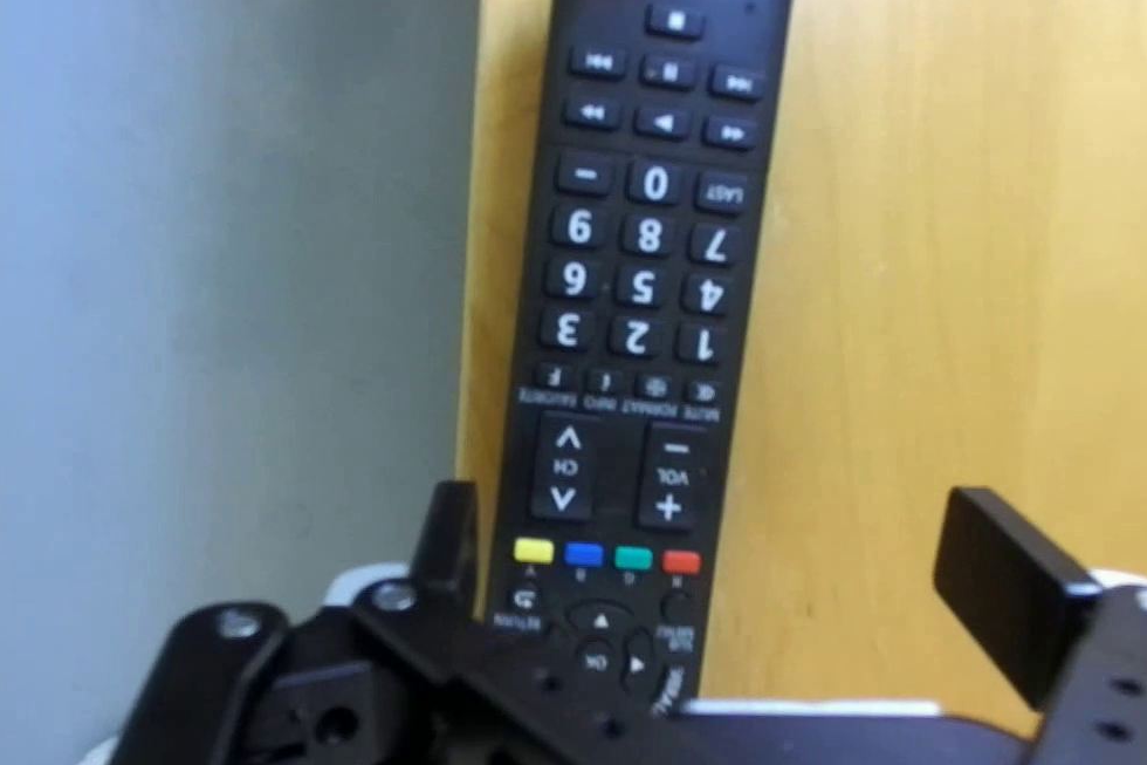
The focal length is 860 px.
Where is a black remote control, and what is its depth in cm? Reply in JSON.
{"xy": [663, 66], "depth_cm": 17.3}
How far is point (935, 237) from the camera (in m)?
0.209
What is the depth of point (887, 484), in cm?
21.3
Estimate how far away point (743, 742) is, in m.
0.085
